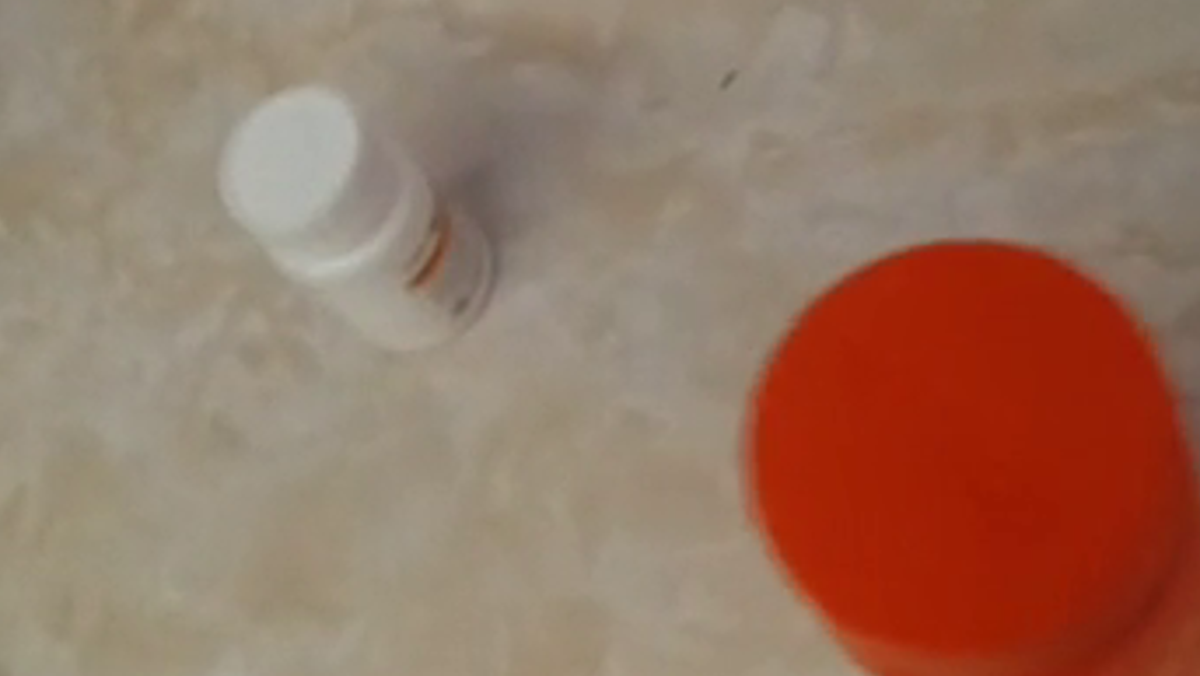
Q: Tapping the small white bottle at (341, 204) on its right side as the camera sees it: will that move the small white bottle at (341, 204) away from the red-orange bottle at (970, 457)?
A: Yes.
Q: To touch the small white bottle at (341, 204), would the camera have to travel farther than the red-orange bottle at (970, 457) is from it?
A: Yes.
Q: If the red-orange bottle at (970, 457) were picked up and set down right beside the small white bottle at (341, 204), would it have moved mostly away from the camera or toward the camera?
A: Away from the camera.
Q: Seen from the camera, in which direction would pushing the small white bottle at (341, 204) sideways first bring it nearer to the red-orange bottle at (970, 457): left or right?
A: Right.
